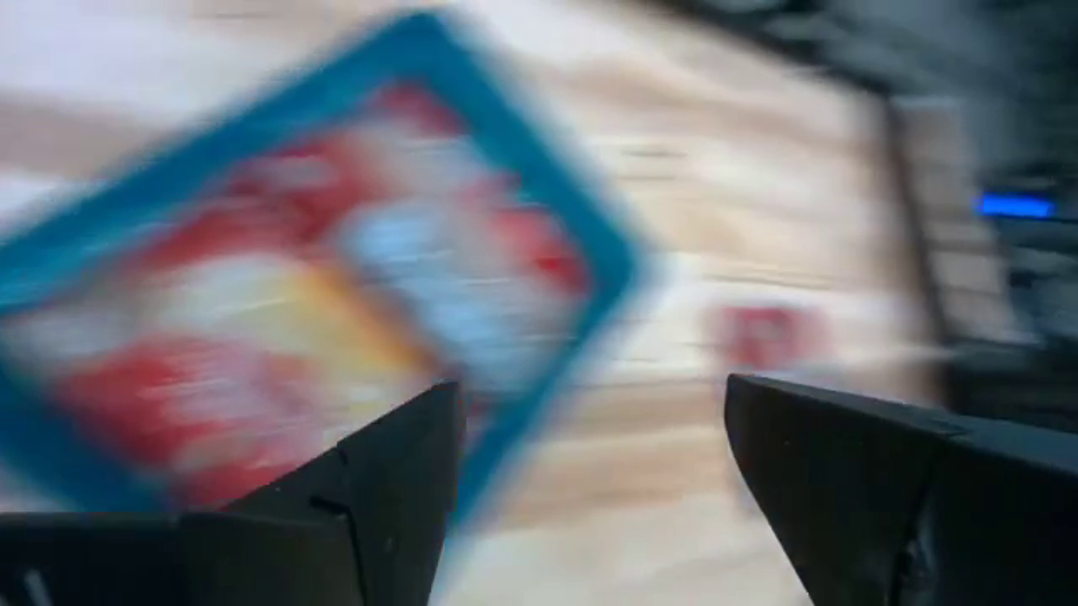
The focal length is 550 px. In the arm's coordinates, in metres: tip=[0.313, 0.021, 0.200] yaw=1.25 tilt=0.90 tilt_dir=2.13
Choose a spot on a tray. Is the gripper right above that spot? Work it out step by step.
Tray: pixel (580, 228)
Going straight down, the gripper lands at: (304, 445)
Error right in the image ≈ 0.116 m
Error up in the image ≈ 0.122 m
Image right, in the arm's axes = (cos(yaw), sin(yaw)) = (cos(1.25), sin(1.25)) = (0.315, 0.949)
Image up, in the arm's axes = (-sin(yaw), cos(yaw)) = (-0.949, 0.315)
Move = error right · image right + error up · image up = 0.116 · (0.315, 0.949) + 0.122 · (-0.949, 0.315) = (-0.079, 0.149) m
Target = tip + move = (0.313, 0.021) + (-0.079, 0.149) = (0.234, 0.170) m
Distance to move = √((-0.079)² + 0.149²) = 0.169 m
Lined up (within 0.02 m)? 0.169 ≥ 0.02, so no
